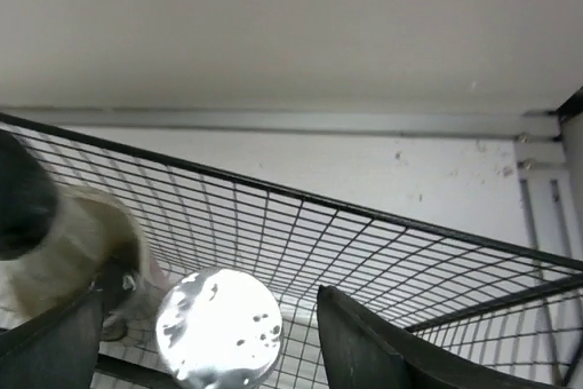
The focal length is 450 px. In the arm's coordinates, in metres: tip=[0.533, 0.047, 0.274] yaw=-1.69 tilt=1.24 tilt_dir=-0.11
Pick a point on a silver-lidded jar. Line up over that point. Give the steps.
Silver-lidded jar: pixel (218, 327)
Going straight down, the gripper lands at: (216, 327)
Offset right in the image: about 0.001 m
Offset up in the image: about -0.001 m
Image right, in the arm's axes = (cos(yaw), sin(yaw)) = (cos(-1.69), sin(-1.69)) = (-0.119, -0.993)
Image up, in the arm's axes = (-sin(yaw), cos(yaw)) = (0.993, -0.119)
Move = offset right * image right + offset up * image up = 0.001 * (-0.119, -0.993) + (-0.001) * (0.993, -0.119) = (-0.001, -0.001) m
New position = tip + move = (0.533, 0.047) + (-0.001, -0.001) = (0.532, 0.046) m
Distance to move = sqrt((-0.001)^2 + (-0.001)^2) = 0.001 m
Lined up to begin with (within 0.02 m)? 0.001 < 0.02, so yes
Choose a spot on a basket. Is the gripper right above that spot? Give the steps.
Basket: pixel (498, 303)
Going straight down, the gripper lands at: (216, 327)
Offset right in the image: about 0.135 m
Offset up in the image: about 0.011 m
Image right, in the arm's axes = (cos(yaw), sin(yaw)) = (cos(-1.69), sin(-1.69)) = (-0.119, -0.993)
Image up, in the arm's axes = (-sin(yaw), cos(yaw)) = (0.993, -0.119)
Move = offset right * image right + offset up * image up = 0.135 * (-0.119, -0.993) + 0.011 * (0.993, -0.119) = (-0.005, -0.135) m
New position = tip + move = (0.533, 0.047) + (-0.005, -0.135) = (0.528, -0.088) m
Distance to move = sqrt((-0.005)^2 + (-0.135)^2) = 0.135 m
Lined up (within 0.02 m)? 0.135 >= 0.02, so no
